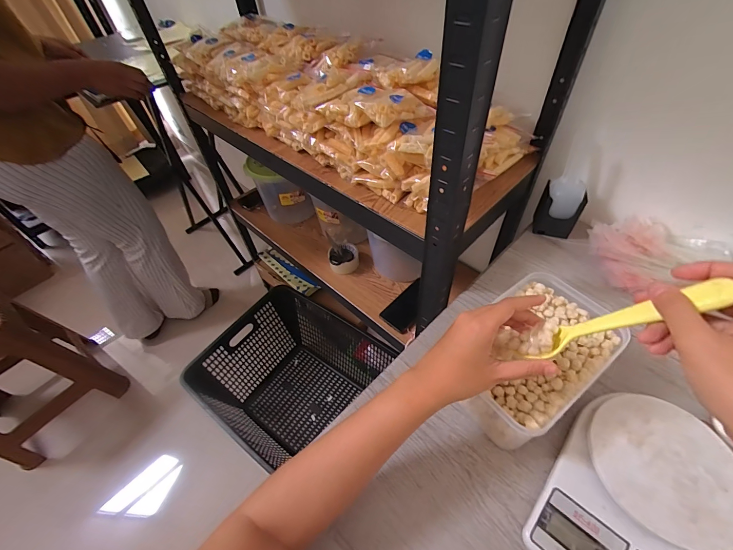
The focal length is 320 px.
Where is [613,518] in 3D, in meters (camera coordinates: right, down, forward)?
(0.240, 0.237, 0.313)

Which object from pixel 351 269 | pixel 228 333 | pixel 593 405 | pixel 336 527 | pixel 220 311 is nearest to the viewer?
pixel 336 527

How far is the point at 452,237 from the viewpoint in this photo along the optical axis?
17.86 inches

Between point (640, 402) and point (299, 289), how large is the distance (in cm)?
109.3

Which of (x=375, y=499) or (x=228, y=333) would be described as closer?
(x=375, y=499)

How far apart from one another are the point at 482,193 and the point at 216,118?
2.564ft

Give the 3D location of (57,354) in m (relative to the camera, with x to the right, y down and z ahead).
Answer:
(-1.014, 0.262, 1.056)

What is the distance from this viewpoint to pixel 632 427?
0.350 m

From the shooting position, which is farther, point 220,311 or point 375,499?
point 220,311

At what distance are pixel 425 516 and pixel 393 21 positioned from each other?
1.370 metres

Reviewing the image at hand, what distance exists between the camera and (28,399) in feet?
4.199

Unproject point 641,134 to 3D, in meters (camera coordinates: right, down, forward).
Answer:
(0.426, -0.217, 0.497)

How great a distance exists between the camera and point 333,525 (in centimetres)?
33.5

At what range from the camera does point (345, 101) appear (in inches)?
20.99

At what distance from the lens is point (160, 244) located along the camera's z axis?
4.305ft

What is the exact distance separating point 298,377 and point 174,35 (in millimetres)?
1817

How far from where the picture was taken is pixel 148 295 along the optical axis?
1366 millimetres

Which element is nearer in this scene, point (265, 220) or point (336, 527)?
point (336, 527)

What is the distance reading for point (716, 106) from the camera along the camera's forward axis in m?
0.430

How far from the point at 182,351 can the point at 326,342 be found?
77.3 cm

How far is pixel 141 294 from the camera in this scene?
1.342m

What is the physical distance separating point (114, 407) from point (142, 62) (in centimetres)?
152.4

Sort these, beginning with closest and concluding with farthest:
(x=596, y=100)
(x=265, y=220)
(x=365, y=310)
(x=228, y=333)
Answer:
(x=596, y=100) < (x=365, y=310) < (x=228, y=333) < (x=265, y=220)
